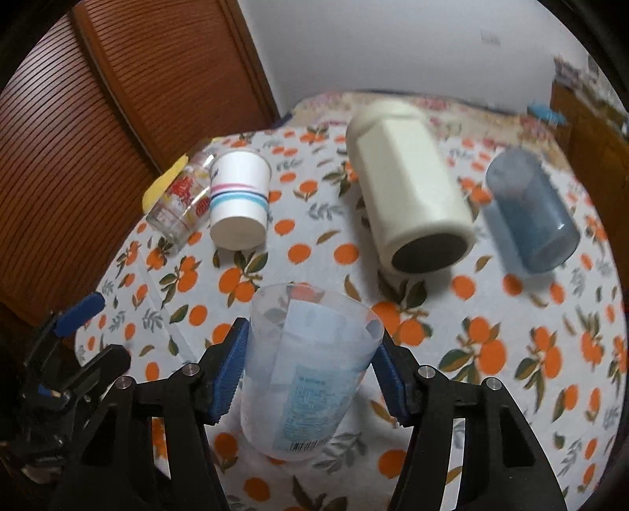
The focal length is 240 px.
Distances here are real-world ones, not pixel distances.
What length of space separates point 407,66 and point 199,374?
6.962ft

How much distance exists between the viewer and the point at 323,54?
142.9cm

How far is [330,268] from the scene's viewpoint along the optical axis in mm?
194

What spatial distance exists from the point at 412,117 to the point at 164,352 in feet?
0.961

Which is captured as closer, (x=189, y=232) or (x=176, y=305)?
(x=176, y=305)

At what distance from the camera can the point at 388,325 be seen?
15.7 centimetres

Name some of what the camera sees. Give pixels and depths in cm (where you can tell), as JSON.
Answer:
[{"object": "clear plastic cup", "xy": [307, 370]}, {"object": "printed glass", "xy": [181, 200]}, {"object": "blue tumbler", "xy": [530, 212]}, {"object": "cream jar", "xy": [413, 196], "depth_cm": 12.7}, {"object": "striped paper cup", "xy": [240, 196], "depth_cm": 19.4}, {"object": "orange-print tablecloth", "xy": [491, 353], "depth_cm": 12.3}]

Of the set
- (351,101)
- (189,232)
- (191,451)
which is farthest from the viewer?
(351,101)

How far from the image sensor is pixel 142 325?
0.669 ft

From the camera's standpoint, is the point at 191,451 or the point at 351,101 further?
the point at 351,101

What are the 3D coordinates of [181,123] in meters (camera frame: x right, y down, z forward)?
(-0.467, -0.507, 0.699)

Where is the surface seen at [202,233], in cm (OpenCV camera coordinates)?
(-12.2, -3.1, 25.8)

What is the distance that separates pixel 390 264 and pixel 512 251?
4.99 inches

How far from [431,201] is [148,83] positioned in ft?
2.992

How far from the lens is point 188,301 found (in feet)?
0.682

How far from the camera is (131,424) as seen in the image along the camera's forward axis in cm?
4.6

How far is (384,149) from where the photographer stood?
0.499 feet

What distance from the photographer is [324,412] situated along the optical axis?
89mm
